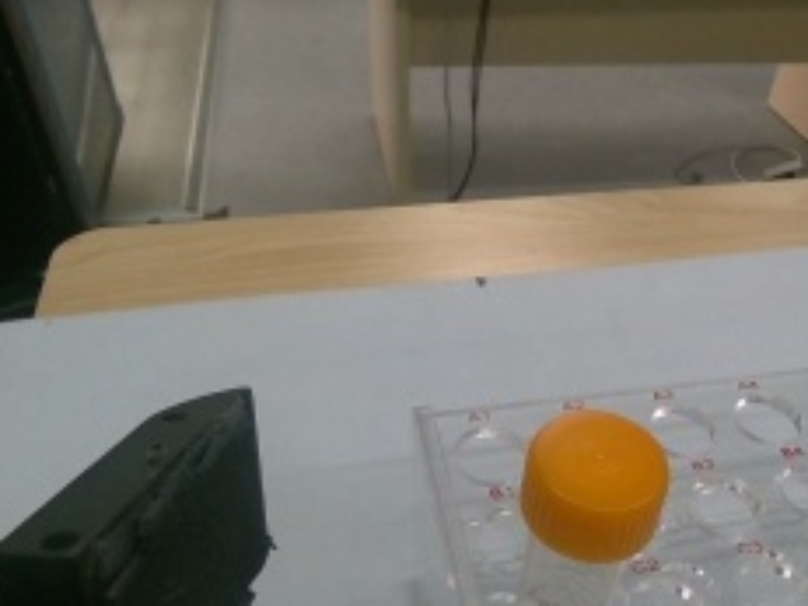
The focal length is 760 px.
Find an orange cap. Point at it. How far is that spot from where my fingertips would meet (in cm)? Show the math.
Where the fingertips would meet: pixel (563, 430), depth ≈ 11.2 cm
Orange cap: pixel (596, 478), depth ≈ 10.6 cm
Forward = object depth − fingertip depth = 10.6 − 11.2 = -0.6 cm
Right of the fingertips ≈ 0.4 cm
Down from the fingertips ≈ 0.7 cm
Distance = √(forward² + right² + down²) = √((-0.6)² + 0.4² + 0.7²) = 1.0 cm
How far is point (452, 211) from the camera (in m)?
0.424
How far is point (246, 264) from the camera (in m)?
0.377
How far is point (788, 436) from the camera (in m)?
0.189
